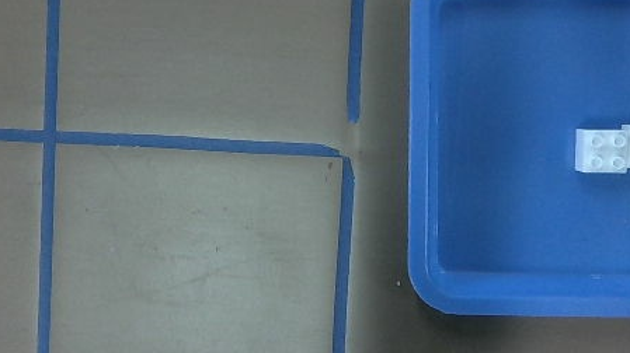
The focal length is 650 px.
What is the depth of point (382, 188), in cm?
51.3
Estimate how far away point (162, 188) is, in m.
0.522
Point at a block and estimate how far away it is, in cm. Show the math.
Pixel: (599, 153)
Endpoints: (575, 151), (626, 151)
Size in pixels = 626 - 575 = 51 px
Real size ≈ 3.6 cm
Depth = focal length * real size / size in pixels = 650 * 3.6 / 51 = 45.9 cm
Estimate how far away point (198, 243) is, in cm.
52.3
